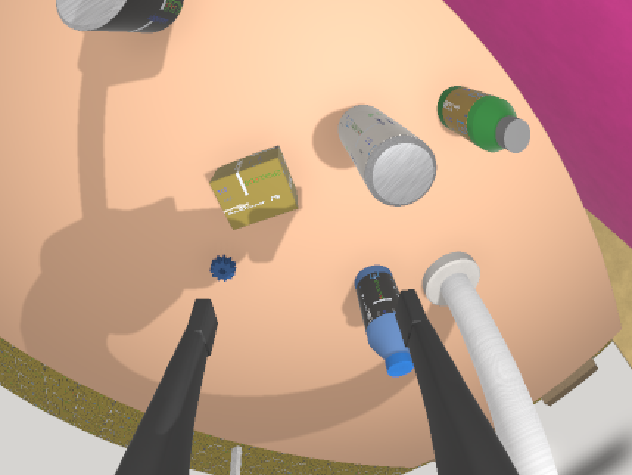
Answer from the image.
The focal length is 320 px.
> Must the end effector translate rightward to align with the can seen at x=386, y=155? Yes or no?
Yes
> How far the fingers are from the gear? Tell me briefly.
The gear sits 25.8 centimetres from the gripper's fingertips.
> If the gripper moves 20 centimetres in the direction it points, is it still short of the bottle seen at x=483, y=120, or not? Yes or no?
No
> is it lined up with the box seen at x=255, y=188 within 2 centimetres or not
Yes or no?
No
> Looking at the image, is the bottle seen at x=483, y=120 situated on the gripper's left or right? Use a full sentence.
Compared with the jaws, the bottle seen at x=483, y=120 is off to the right.
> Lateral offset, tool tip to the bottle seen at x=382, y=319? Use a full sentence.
The left/right gap between the gripper fingers and the bottle seen at x=382, y=319 measures 9.2 centimetres right.
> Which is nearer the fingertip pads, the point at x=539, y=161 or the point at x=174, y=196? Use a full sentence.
If you compare the point at x=539, y=161 and the point at x=174, y=196, the one nearest the gripper jaws is the point at x=174, y=196.
